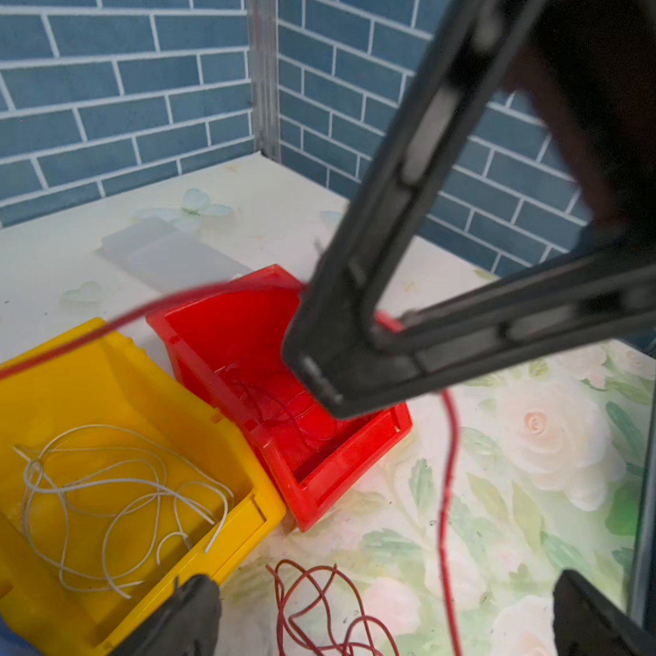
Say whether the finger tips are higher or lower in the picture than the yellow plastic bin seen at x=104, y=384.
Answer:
Lower.
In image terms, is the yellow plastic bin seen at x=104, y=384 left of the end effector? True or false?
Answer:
True.
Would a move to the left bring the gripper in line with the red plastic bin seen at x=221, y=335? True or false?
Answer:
True.
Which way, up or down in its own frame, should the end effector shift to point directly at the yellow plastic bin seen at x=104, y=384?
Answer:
Down.
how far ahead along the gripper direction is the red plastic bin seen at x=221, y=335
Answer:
9.4 inches.
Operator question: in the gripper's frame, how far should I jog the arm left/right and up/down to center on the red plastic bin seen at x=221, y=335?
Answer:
5.5 inches to the left; 1.5 inches down.
